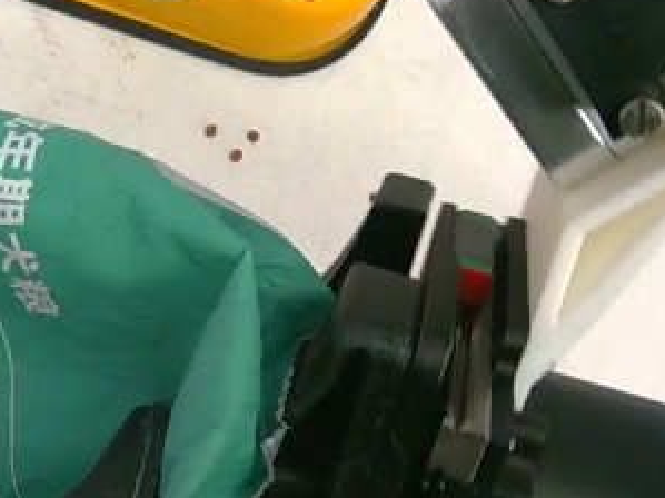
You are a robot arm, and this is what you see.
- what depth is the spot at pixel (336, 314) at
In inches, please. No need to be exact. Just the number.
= 5
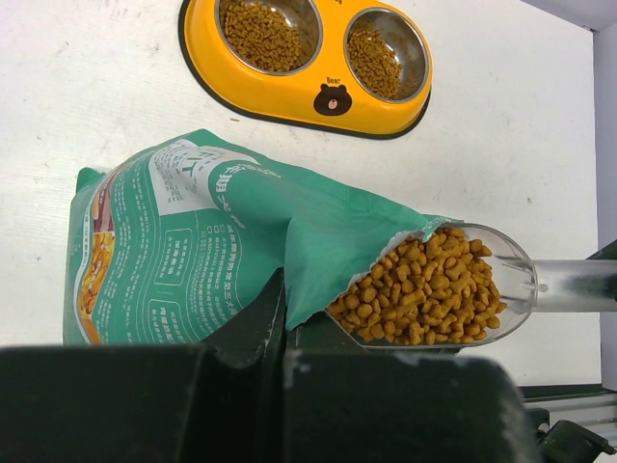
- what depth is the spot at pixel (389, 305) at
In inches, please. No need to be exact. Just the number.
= 6
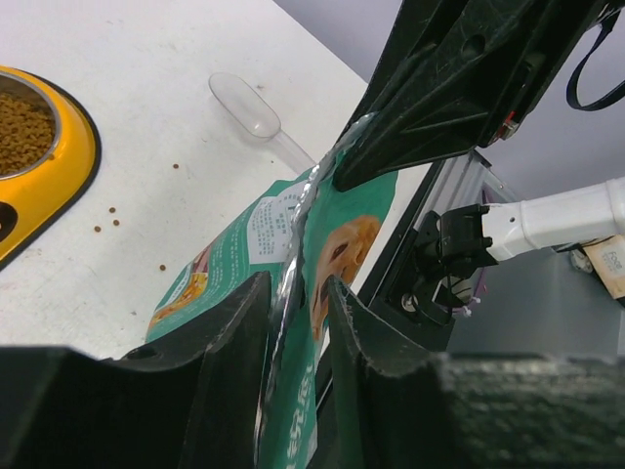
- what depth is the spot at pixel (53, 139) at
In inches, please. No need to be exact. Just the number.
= 17
